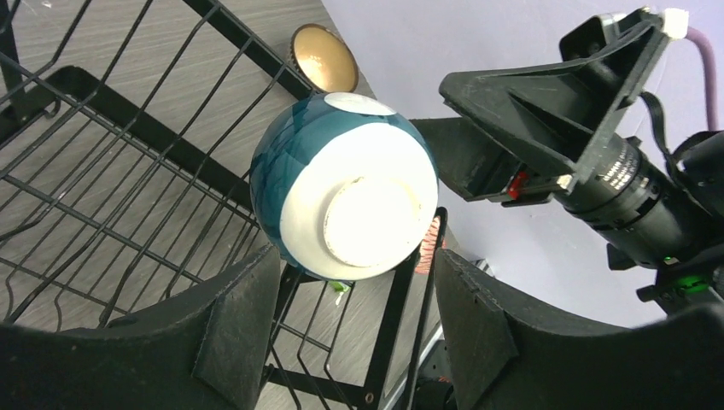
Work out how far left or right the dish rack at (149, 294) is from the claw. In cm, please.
About 20.8 cm left, I think.
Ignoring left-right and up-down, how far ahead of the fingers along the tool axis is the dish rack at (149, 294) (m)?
About 0.085 m along the axis.
